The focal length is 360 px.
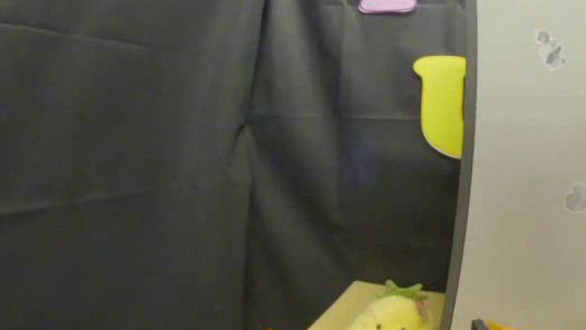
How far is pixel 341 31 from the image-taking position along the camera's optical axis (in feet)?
1.584

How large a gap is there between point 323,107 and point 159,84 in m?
0.231

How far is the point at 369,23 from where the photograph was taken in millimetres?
466

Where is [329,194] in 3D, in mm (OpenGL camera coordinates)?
(52, -49, -518)

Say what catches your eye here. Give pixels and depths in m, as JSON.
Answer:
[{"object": "pale grey shoe cabinet", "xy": [554, 117], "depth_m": 0.187}]

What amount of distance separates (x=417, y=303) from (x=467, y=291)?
89mm

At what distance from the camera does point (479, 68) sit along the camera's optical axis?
0.206 m

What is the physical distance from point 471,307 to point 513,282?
41mm

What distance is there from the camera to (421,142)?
0.453 metres

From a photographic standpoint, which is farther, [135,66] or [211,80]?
[211,80]

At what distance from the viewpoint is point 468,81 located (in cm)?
21.1

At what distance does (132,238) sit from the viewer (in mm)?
382

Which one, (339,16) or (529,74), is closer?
(529,74)

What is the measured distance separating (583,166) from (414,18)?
1.158 ft

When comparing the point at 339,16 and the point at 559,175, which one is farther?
the point at 339,16

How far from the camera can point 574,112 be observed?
0.180m

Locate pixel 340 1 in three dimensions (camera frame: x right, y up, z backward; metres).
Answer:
(0.060, 0.279, -0.482)

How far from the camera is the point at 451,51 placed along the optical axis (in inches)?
16.61
